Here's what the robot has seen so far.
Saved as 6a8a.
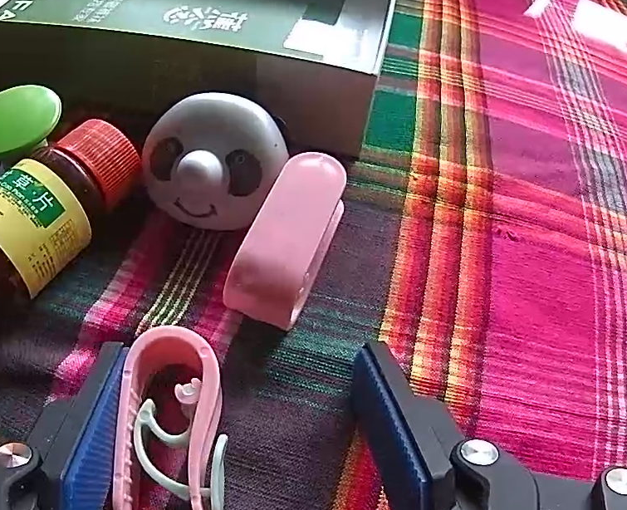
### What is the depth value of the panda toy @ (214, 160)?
5.4 in

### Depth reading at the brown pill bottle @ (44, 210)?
4.6 in

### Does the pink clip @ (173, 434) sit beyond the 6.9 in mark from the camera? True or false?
false

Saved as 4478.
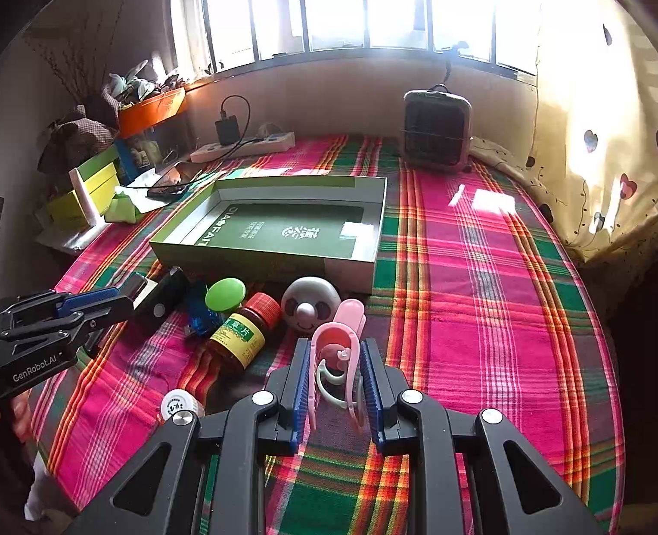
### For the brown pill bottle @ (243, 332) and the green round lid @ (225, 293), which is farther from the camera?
the green round lid

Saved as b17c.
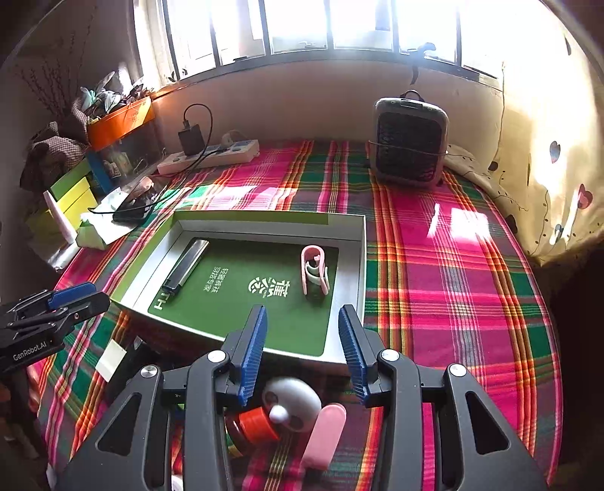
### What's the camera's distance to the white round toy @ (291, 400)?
4.9 in

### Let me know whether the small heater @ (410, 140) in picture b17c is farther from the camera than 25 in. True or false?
false

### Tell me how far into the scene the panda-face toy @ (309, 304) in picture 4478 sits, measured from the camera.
7.2 in

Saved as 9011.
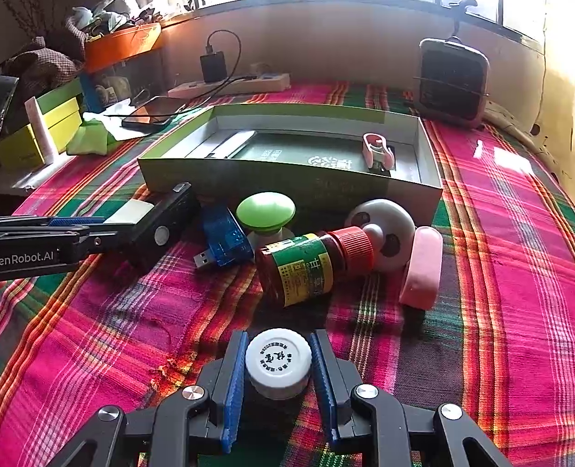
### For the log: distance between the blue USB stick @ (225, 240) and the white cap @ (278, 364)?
3.4 in

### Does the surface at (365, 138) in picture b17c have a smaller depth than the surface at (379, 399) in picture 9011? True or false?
false

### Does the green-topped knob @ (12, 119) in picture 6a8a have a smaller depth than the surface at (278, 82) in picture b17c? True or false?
true

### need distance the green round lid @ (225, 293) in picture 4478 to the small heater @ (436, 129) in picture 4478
14.7 in

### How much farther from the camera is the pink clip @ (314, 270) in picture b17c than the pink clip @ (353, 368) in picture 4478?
4.3 in

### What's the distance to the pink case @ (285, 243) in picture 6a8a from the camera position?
4.9 in

